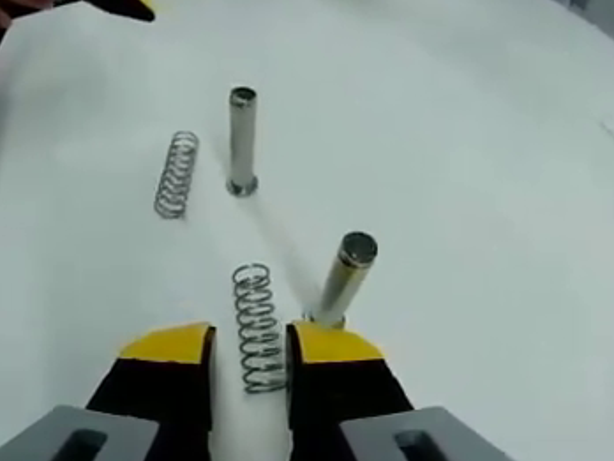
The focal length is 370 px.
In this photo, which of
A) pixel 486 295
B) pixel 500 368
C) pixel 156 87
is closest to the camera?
pixel 500 368

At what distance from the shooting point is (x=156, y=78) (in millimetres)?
250

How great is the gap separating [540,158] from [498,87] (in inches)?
4.03

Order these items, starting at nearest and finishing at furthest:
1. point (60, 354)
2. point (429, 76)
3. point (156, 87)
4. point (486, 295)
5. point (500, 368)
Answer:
point (60, 354)
point (500, 368)
point (486, 295)
point (156, 87)
point (429, 76)

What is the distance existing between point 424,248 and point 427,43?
0.271 meters

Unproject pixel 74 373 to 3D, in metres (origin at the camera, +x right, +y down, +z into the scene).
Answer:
(-0.086, 0.061, 0.119)

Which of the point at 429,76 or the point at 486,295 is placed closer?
the point at 486,295

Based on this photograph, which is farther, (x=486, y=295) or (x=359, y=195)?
(x=359, y=195)

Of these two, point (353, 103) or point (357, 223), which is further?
point (353, 103)

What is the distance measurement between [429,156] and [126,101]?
210mm

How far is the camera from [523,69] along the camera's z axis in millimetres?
353

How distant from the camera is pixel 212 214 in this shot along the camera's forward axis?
17.9 cm

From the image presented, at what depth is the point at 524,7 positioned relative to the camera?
57.4 cm

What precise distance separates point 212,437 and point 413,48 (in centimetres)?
36.2

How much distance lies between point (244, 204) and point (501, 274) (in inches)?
5.53

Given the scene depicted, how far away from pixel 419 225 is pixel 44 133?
0.786ft

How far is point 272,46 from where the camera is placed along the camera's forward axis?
0.299 metres

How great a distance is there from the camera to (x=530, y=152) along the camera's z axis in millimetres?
249

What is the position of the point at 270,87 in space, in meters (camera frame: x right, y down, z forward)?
(-0.025, -0.103, 0.257)

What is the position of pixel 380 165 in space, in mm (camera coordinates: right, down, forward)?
(44, -37, 217)

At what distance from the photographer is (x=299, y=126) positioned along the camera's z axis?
23.1cm

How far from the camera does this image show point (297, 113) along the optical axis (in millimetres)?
239

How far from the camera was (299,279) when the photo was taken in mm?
164
